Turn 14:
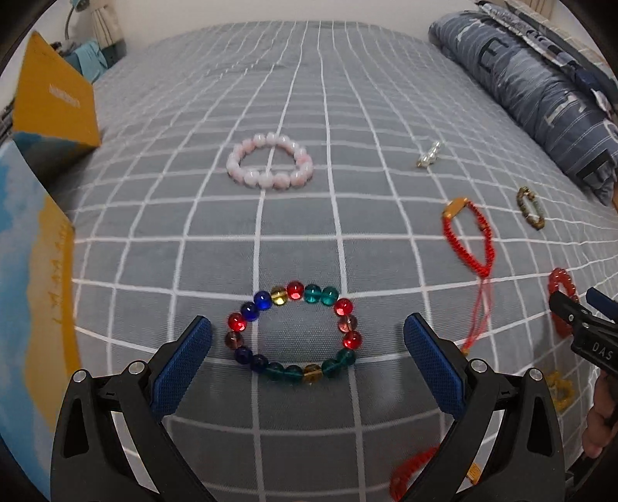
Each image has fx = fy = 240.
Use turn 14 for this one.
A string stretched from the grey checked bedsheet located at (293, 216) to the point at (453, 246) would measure 0.11 metres.
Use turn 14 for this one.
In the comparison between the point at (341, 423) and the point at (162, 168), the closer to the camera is the point at (341, 423).
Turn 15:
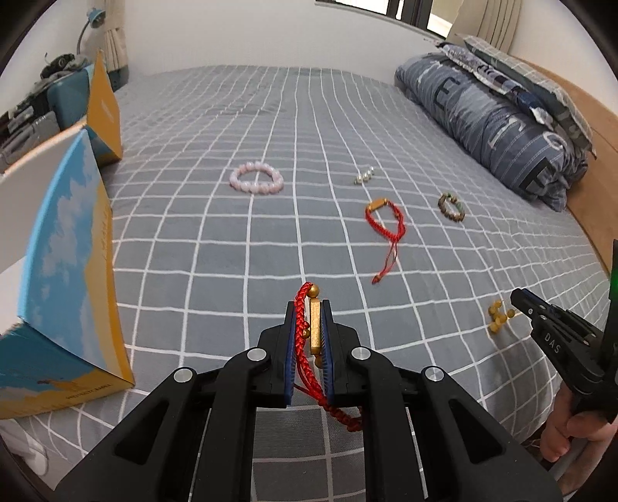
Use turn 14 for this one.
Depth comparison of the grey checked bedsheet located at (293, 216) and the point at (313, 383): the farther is the grey checked bedsheet located at (293, 216).
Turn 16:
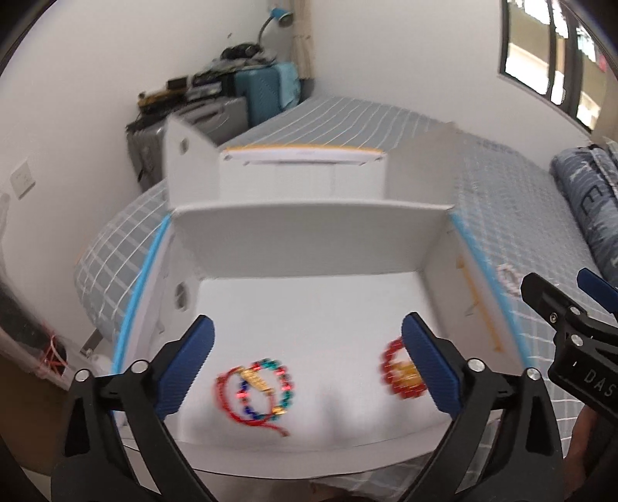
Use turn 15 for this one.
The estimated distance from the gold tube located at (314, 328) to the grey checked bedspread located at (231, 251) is 0.14 metres.
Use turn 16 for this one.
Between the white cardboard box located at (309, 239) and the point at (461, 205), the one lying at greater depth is the point at (461, 205).
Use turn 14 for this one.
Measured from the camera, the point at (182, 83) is 0.34 metres away.
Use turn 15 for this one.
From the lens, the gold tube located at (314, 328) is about 0.10 metres away.
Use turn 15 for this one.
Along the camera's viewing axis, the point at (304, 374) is 0.10 metres out.
